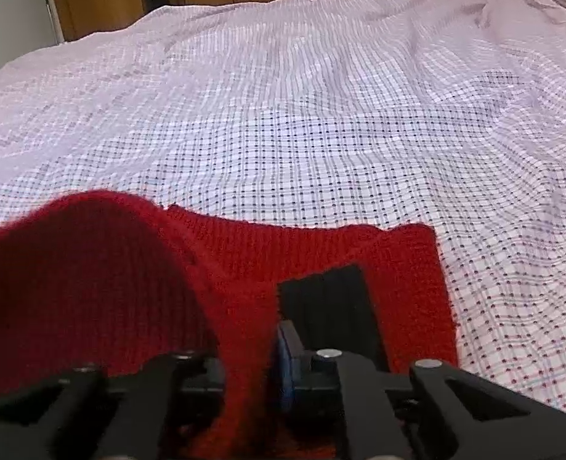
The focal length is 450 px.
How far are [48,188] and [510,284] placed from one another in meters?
0.37

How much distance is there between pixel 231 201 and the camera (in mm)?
308

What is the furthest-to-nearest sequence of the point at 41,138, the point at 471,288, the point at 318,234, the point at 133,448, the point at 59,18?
the point at 59,18, the point at 41,138, the point at 318,234, the point at 471,288, the point at 133,448

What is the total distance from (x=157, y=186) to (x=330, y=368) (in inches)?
10.56

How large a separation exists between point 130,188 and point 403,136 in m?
0.22

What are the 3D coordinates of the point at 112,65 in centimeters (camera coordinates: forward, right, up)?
(75.8, -30.5, 29.9)

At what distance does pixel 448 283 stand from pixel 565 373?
0.252 ft

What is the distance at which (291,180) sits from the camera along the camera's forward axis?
320 millimetres

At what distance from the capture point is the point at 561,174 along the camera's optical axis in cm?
27.8

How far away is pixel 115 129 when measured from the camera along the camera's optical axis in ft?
1.53

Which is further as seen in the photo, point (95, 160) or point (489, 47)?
point (489, 47)

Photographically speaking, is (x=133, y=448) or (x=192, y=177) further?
(x=192, y=177)

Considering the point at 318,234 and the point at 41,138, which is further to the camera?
the point at 41,138

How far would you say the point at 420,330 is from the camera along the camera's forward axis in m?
0.18

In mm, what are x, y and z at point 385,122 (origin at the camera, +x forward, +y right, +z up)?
(376, 87, 90)

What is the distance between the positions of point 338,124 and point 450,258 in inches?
7.25

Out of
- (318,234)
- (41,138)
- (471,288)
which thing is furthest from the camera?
(41,138)

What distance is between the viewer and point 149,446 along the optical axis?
6.2cm

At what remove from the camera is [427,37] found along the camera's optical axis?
23.53 inches

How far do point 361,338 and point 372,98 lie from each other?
0.30 meters

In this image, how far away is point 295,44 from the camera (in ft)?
2.19

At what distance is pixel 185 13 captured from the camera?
3.707 feet

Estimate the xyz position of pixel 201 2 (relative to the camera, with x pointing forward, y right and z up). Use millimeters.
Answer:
(2441, -463, 1332)
